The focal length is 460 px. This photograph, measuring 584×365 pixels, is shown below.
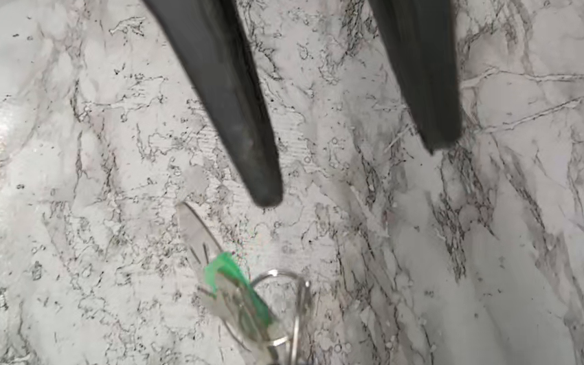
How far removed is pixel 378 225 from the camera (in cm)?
38.3

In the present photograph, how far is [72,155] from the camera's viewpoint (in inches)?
13.16

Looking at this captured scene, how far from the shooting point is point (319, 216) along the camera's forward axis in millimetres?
371

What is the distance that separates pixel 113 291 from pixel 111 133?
0.107 meters

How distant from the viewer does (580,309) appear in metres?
0.410

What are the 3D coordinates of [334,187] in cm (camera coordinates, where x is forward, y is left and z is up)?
(38.2, -3.4, -0.2)

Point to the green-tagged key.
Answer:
(233, 287)

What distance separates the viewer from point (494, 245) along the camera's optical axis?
0.406 m

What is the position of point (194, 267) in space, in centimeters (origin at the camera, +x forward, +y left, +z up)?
(33.5, 6.9, -5.4)

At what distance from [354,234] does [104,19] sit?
26.2cm

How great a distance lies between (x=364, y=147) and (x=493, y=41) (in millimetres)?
205

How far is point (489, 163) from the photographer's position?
43.1cm

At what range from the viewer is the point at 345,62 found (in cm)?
42.2

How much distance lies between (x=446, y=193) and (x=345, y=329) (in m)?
0.145

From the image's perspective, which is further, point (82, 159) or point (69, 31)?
point (69, 31)

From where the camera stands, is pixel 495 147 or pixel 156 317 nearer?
pixel 156 317

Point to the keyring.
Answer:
(299, 309)

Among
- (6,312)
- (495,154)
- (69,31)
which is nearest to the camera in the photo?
(6,312)

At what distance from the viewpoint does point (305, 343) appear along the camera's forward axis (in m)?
0.340
